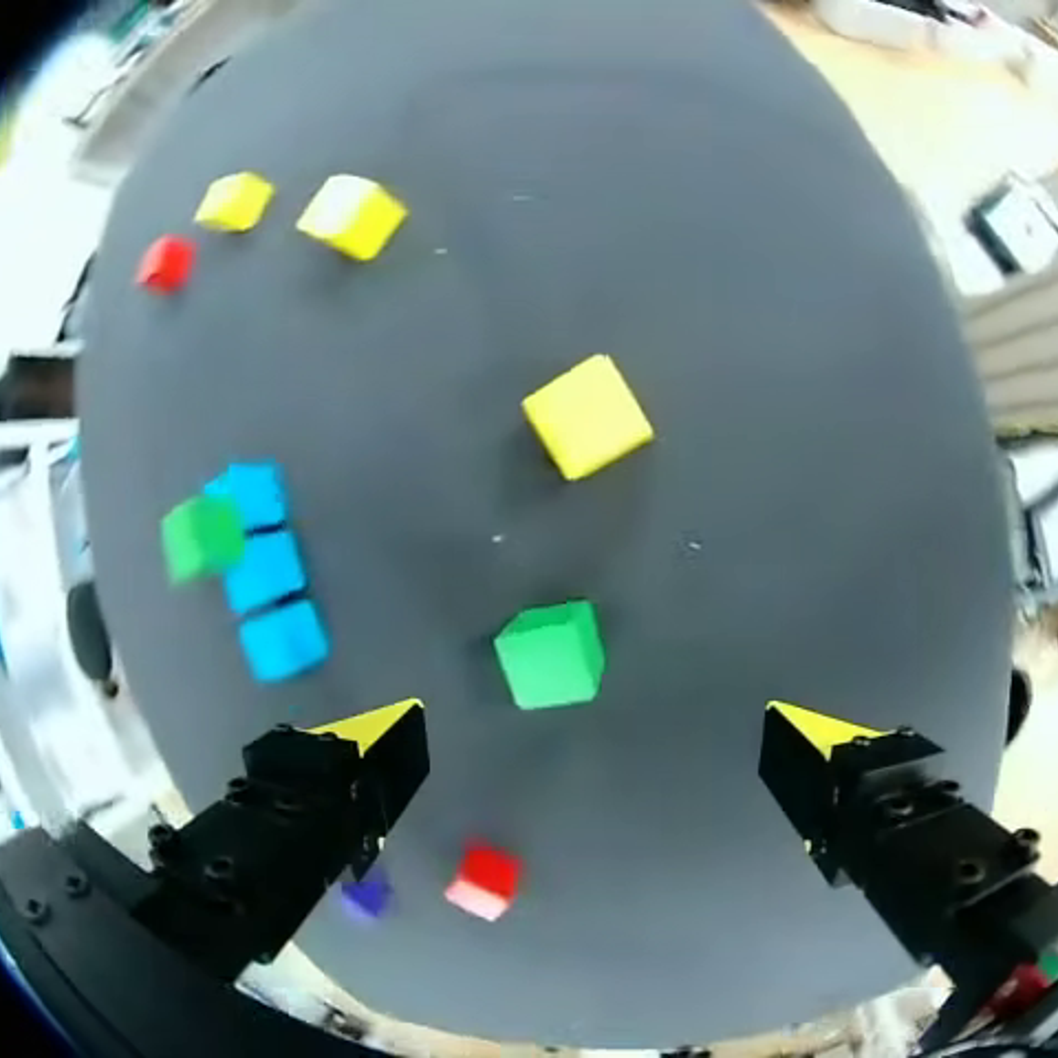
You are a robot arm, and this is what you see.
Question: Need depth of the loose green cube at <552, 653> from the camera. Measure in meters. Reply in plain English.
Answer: The loose green cube at <552, 653> lies at roughly 0.154 meters from the camera.

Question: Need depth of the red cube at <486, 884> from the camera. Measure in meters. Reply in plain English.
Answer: The red cube at <486, 884> lies at roughly 0.185 meters from the camera.

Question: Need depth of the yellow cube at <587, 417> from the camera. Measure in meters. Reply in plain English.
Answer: The yellow cube at <587, 417> lies at roughly 0.140 meters from the camera.

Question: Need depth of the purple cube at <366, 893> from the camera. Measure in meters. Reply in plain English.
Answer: The purple cube at <366, 893> lies at roughly 0.217 meters from the camera.

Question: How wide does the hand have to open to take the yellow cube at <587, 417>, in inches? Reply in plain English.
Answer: The true width of the yellow cube at <587, 417> is 1.2 inches.

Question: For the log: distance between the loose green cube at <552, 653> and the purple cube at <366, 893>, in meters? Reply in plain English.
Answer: Measured point to point, the loose green cube at <552, 653> and the purple cube at <366, 893> are 0.252 meters apart.

